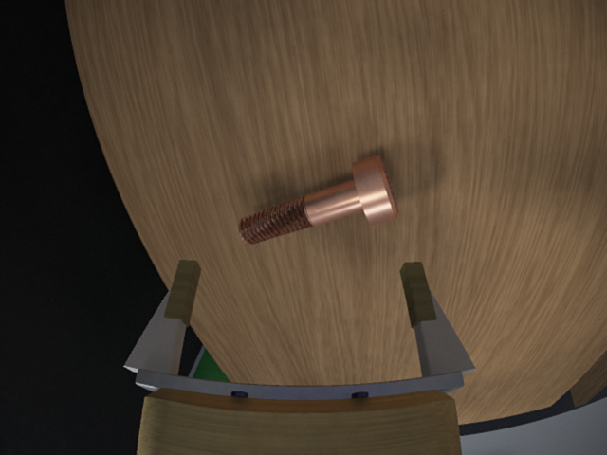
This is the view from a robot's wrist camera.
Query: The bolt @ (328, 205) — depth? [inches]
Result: ~6.3 in
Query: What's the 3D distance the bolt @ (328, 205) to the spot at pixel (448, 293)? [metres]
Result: ~0.141 m
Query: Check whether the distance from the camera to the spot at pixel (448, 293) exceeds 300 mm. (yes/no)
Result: no
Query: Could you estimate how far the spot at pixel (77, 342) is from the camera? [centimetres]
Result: ~32.7 cm
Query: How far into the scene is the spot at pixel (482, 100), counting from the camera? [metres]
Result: ~0.133 m
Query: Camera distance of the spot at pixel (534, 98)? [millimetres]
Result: ~122 mm
